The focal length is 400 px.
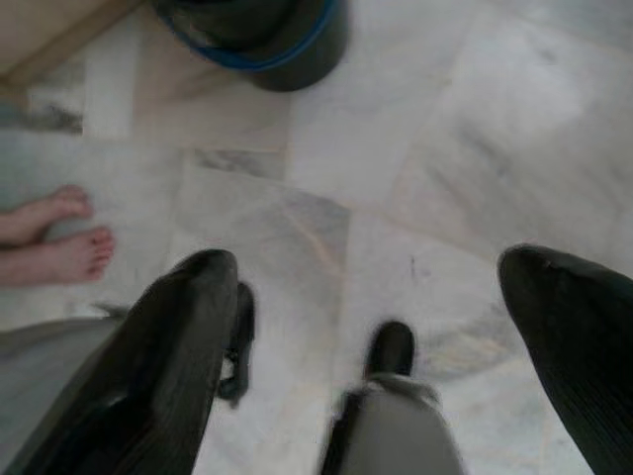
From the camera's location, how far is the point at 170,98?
777 millimetres

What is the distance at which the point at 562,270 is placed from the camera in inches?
2.93

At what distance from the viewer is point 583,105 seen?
0.596m

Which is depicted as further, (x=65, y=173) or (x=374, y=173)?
(x=65, y=173)

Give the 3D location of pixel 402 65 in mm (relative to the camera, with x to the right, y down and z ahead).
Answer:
(139, -279, 656)

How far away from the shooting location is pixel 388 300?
24.77 inches

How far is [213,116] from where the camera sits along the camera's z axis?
73.6cm

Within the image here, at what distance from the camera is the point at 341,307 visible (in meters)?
0.643

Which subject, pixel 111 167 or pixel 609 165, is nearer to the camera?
pixel 609 165

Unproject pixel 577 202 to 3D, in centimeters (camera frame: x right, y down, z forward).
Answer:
(38.3, -5.0, 58.8)

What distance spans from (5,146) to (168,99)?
0.399 metres

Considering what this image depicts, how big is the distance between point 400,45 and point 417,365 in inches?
20.34

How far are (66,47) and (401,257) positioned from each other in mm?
790

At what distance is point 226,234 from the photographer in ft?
2.283

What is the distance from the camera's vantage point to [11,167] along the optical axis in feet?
2.797

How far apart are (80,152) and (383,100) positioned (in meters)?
0.615
